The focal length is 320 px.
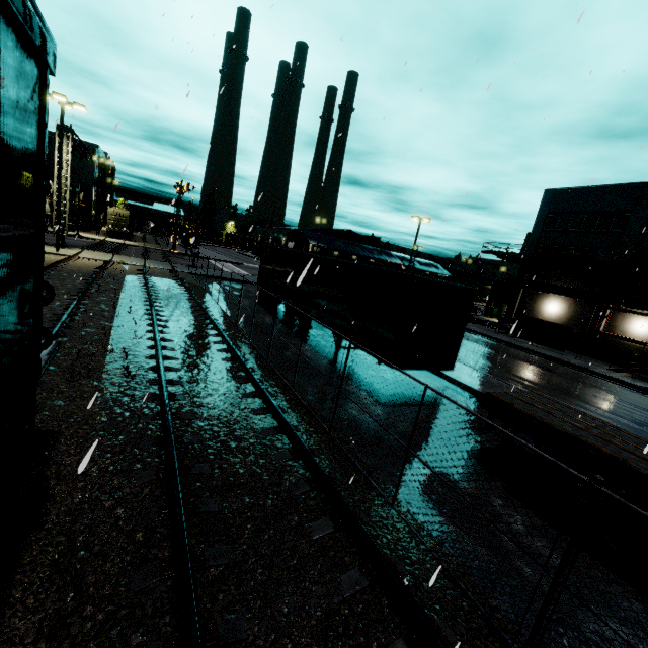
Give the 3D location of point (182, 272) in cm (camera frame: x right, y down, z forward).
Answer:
(-1132, -410, 2597)

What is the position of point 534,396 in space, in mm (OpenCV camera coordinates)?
(5294, 1824, 8164)

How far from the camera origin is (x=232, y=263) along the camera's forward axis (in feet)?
157

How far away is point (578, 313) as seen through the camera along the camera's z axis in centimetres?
3084

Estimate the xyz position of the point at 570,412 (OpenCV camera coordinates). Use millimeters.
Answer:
(5704, 2050, 7496)

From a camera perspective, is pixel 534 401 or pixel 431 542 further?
pixel 534 401

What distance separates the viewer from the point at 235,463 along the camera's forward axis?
5219mm

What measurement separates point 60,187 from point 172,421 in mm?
24846

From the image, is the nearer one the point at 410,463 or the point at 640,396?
the point at 410,463

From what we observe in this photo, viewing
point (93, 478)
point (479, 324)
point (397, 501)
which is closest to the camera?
point (93, 478)

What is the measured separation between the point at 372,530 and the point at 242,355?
6.71 meters

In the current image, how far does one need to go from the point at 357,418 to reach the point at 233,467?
3.92 metres

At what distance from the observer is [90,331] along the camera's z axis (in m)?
9.55

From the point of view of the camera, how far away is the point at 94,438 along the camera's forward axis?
5266 mm

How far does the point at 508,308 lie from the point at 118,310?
3738cm

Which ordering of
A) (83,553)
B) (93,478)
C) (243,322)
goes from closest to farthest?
(83,553) < (93,478) < (243,322)

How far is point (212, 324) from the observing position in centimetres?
1262

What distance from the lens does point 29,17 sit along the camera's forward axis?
8.07 feet

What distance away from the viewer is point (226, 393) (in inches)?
295

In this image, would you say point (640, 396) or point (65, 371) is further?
point (640, 396)

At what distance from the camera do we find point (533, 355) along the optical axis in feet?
74.5

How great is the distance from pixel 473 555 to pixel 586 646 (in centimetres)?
132

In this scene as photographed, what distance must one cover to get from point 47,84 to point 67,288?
535 inches
